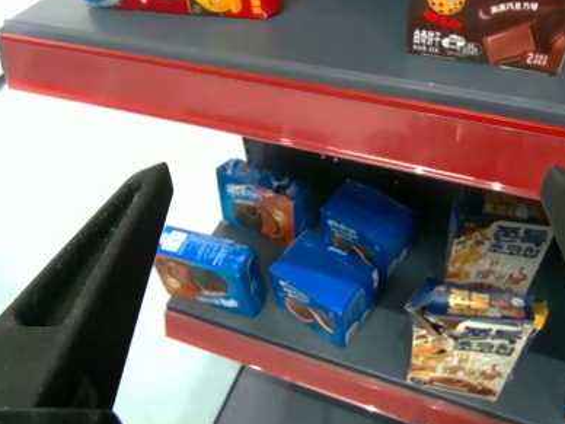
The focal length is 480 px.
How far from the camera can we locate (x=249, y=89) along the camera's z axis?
0.29 m

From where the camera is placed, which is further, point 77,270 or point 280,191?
point 280,191

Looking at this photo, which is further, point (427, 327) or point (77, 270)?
point (427, 327)

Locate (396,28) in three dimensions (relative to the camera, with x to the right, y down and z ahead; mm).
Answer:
(73, -117, 298)

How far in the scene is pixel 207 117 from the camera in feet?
1.02

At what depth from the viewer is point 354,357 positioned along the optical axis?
1.821 ft

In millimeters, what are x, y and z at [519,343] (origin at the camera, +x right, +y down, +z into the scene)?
(220, 121, 426)

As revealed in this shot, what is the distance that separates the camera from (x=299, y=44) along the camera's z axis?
0.968 feet

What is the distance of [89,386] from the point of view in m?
0.09

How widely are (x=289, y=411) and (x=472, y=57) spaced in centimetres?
81.2

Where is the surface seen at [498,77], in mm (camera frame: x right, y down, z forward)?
(120, -74, 253)

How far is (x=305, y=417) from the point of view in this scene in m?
0.90

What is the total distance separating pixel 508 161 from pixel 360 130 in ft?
0.27

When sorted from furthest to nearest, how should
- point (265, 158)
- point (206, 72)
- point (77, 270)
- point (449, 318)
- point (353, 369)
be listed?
point (265, 158) > point (353, 369) > point (449, 318) > point (206, 72) > point (77, 270)

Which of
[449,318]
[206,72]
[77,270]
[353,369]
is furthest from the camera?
[353,369]

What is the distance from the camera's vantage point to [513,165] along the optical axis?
24.1 centimetres

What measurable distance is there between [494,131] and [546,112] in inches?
1.06

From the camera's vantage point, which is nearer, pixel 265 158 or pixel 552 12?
pixel 552 12

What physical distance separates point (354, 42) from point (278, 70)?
5.2 centimetres

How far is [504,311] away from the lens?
16.58 inches

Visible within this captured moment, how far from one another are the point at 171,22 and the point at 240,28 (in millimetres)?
51

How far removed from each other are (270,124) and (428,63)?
100 mm

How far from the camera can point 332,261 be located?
1.826ft
